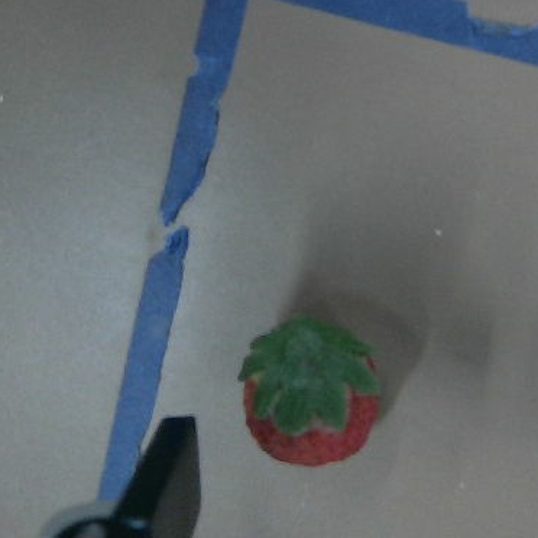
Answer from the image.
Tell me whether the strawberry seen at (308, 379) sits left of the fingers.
Yes.
